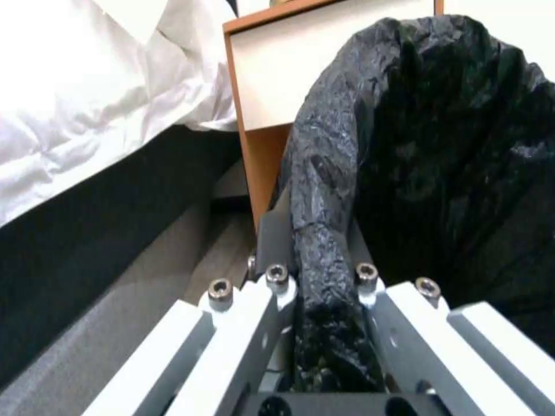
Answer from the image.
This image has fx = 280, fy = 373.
(1) What's the camera depth reading for the surface at (508, 96)? No need to be exact. Write numbers in words.
Solution: Sixteen centimetres
(2) What's the camera depth reading for the surface at (97, 80)? No need to be exact. Write numbers in words.
Solution: Thirty-two centimetres
(3) What's the camera depth reading for the trash bin at (440, 145)? No need to be exact. Write numbers in words.
Solution: Eighteen centimetres
(4) What's the camera depth reading for the surface at (97, 206)? No need to be exact. Write numbers in words.
Solution: Thirty-seven centimetres
(5) What's the camera depth reading for the surface at (144, 163)? No need to be exact. Write numbers in words.
Solution: Forty-six centimetres
